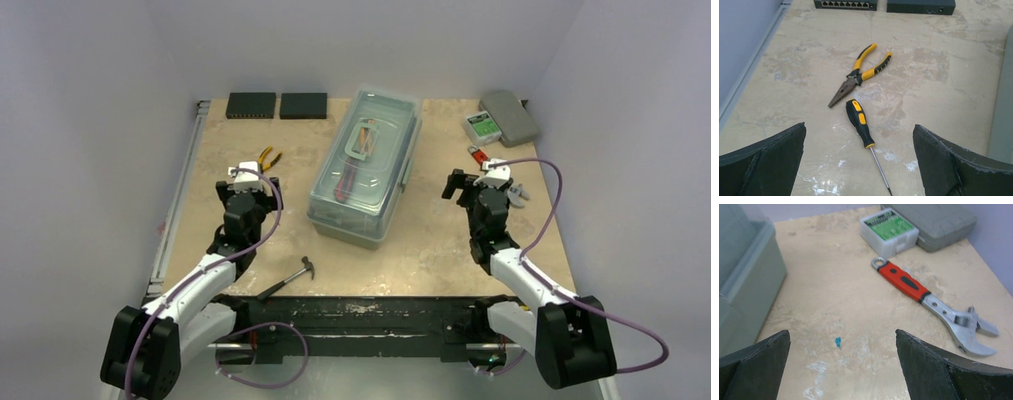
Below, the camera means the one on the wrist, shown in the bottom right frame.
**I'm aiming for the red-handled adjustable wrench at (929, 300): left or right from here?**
Right

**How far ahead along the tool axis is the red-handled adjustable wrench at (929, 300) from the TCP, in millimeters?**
About 128 mm

